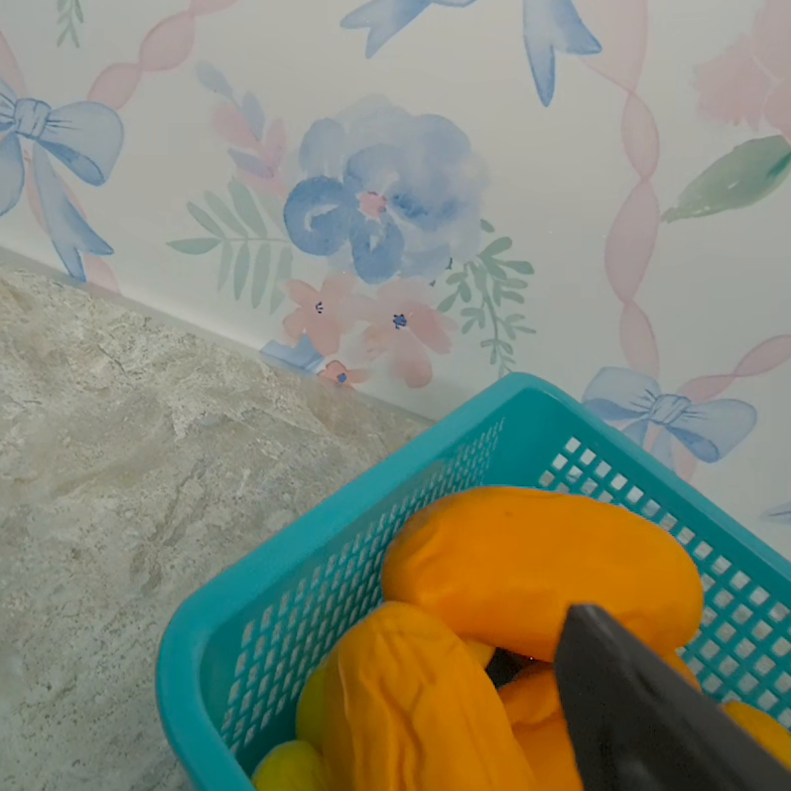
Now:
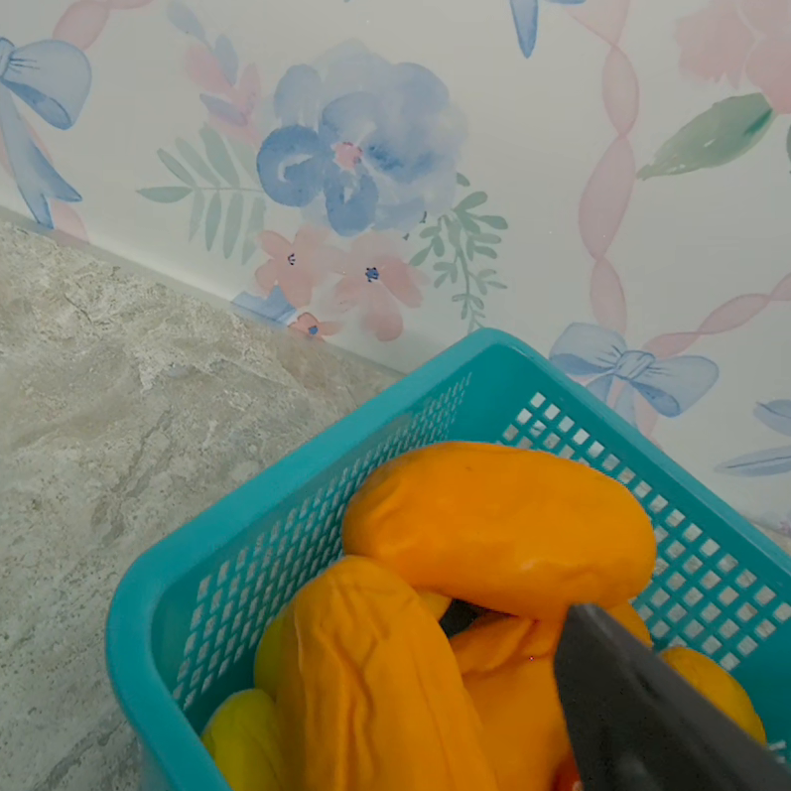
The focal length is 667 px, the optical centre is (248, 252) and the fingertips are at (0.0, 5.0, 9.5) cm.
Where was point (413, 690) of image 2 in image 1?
[463, 737]
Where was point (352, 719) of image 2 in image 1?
[402, 766]
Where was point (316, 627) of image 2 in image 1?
[361, 673]
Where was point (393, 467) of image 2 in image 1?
[430, 513]
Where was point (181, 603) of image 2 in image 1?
[226, 649]
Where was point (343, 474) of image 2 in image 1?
[381, 520]
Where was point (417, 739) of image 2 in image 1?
[469, 787]
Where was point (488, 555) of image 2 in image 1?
[531, 601]
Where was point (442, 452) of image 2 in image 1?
[479, 496]
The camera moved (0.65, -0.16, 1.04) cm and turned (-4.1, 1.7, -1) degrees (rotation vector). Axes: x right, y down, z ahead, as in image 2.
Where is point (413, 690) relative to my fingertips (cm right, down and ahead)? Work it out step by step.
Match in image 1: (463, 737)
Lens distortion: small, but non-square pixels can throw off triangulation
Estimated depth ≈ 22.0 cm
Right of the camera ≈ 5.5 cm
Down from the camera ≈ 13.5 cm
From the fingertips = (right, down, depth) - fingertips = (5.5, 13.5, 22.0) - (0.0, 5.0, 9.5) = (5.5, 8.5, 12.5) cm
Is that point where the fingertips would close? no
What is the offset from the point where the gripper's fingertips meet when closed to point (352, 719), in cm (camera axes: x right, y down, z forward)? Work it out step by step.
Match in image 1: (402, 766)
Lens distortion: small
Without the rotation = (402, 766) rotated by (4.1, -1.7, 1) degrees = (366, 693)
Parallax in y = 693 - 719 = -26 px
Pixels from centre = 693 - 252 = 441 px
Depth = (focal length * move down - pixels from centre * move ahead) / parallax = (667 * (-0.16) - 441 * 1.04) / (-26) = (-106.72 - 458.64) / (-26) = -565.36 / (-26) = 21.7 cm
Right of the camera ≈ 3.4 cm
Down from the camera ≈ 14.2 cm
From the fingertips = (right, down, depth) - fingertips = (3.4, 14.2, 21.7) - (0.0, 5.0, 9.5) = (3.4, 9.2, 12.2) cm
Is that point where the fingertips would close? no
